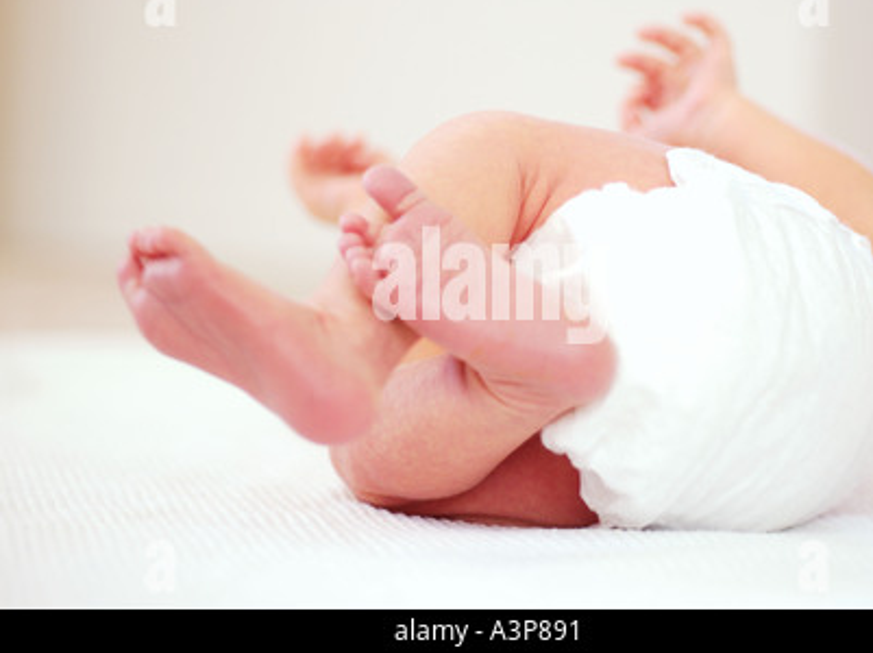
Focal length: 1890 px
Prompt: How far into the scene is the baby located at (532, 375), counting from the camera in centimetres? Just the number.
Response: 53.6

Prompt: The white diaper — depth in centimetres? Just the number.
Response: 56.8

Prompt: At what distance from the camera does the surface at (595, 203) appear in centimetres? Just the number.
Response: 59.9

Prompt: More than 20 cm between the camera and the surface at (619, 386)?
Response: Yep.

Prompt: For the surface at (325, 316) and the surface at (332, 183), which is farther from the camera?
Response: surface at (332, 183)

